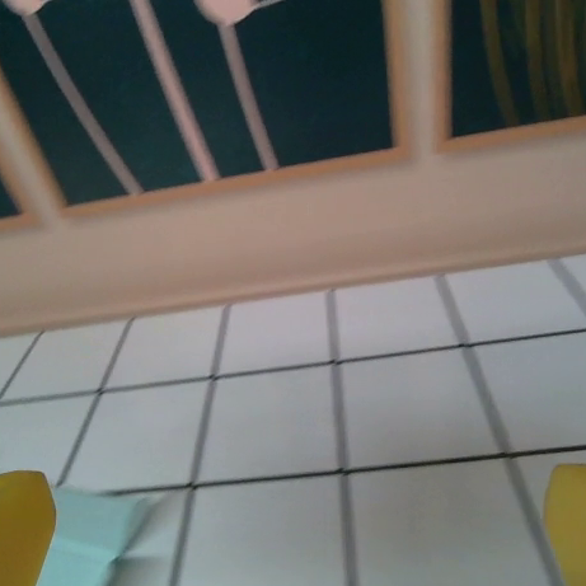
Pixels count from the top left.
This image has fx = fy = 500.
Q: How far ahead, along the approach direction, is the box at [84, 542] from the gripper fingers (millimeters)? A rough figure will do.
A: about 146mm
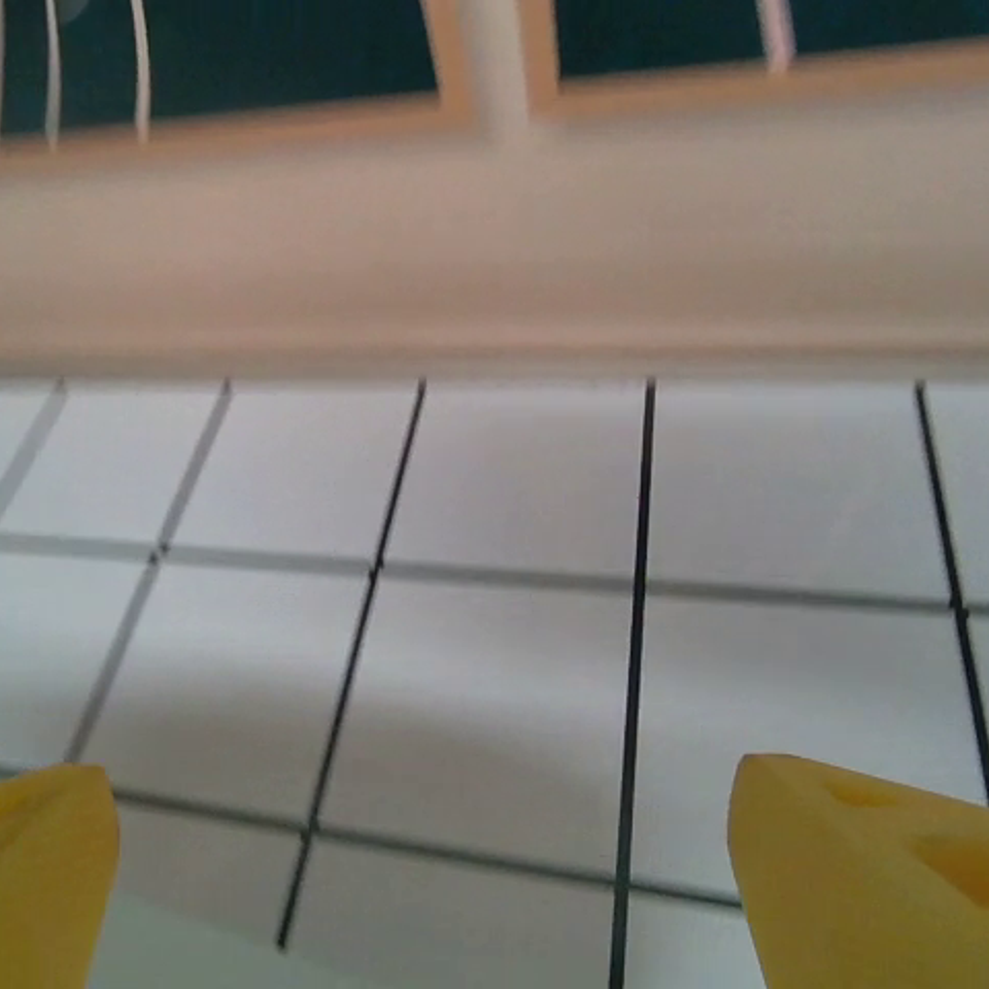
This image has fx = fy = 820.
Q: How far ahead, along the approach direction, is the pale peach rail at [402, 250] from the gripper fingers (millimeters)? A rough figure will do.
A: about 302mm
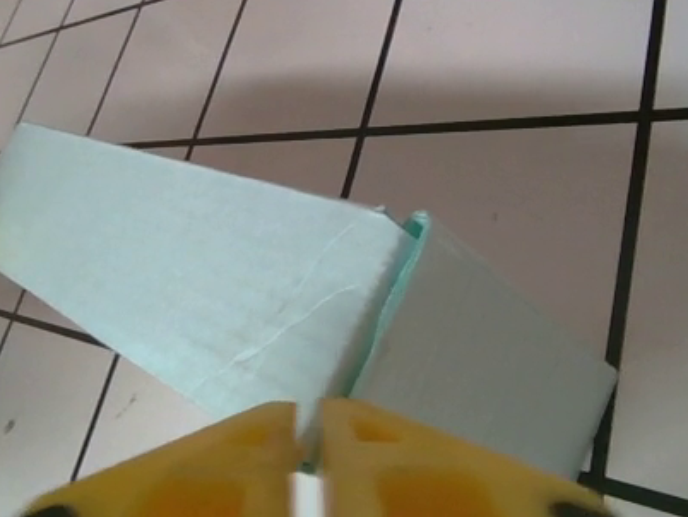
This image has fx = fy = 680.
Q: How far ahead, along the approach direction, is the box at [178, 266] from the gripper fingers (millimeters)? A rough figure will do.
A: about 41mm
